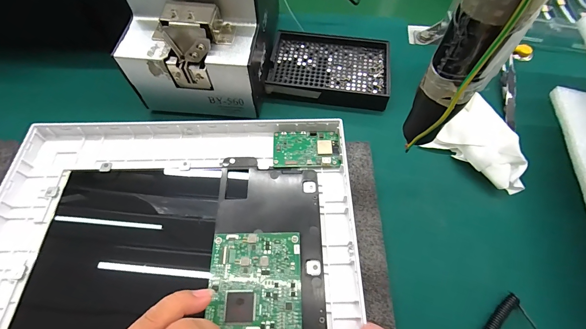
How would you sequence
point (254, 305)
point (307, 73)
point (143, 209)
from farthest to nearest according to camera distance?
point (143, 209)
point (307, 73)
point (254, 305)

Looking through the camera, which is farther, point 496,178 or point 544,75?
point 544,75

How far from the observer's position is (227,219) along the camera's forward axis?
251mm

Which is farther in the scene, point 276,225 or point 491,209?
point 491,209

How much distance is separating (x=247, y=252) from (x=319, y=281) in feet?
0.199

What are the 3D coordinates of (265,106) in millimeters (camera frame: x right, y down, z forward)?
(-31, -66, 330)

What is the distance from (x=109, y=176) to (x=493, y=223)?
1032 mm

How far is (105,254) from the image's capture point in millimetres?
1175

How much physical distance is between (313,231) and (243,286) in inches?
2.73

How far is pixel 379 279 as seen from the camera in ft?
0.764

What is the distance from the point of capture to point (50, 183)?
27.5 cm

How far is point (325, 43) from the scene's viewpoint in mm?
362

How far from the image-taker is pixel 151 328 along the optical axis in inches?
6.34

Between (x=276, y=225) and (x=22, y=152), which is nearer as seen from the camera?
(x=276, y=225)

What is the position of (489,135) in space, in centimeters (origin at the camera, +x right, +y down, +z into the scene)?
(19.5, -2.9, 28.9)

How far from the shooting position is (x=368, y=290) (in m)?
0.230

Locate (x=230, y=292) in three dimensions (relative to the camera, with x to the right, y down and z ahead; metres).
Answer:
(-0.046, 0.095, 0.217)

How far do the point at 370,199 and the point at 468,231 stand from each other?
0.097 meters

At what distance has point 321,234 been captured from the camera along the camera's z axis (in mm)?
245

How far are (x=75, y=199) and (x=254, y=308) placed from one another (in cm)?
99.4

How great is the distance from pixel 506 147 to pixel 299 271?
0.231 metres

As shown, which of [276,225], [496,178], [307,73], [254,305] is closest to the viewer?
[254,305]

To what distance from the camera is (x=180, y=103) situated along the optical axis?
31.0 cm
